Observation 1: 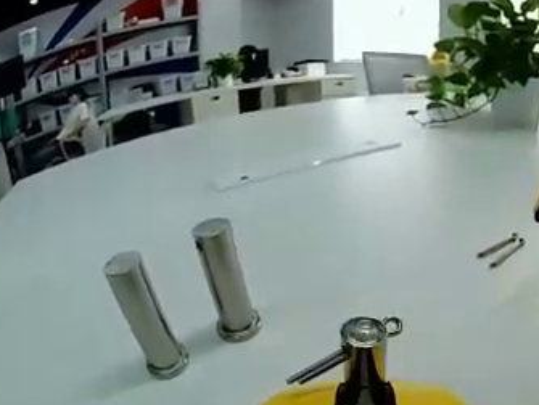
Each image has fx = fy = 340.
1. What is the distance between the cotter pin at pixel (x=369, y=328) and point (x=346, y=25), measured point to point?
4560 millimetres
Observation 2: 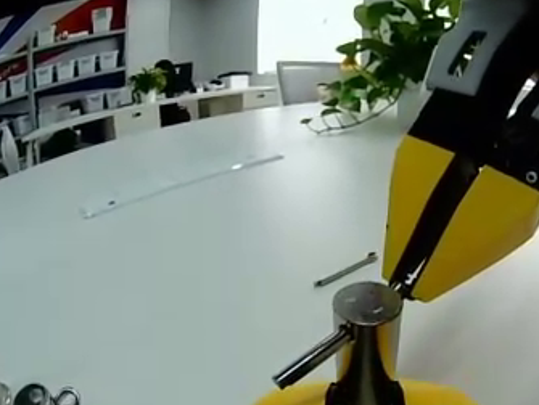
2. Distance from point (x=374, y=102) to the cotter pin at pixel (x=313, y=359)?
681 millimetres
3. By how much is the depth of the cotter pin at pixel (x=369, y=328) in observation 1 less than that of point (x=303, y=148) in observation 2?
454 millimetres
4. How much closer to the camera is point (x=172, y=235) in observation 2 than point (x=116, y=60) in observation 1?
4156 millimetres
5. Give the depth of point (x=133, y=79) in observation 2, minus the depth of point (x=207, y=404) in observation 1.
3043 millimetres
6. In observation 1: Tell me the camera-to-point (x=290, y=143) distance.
570 millimetres
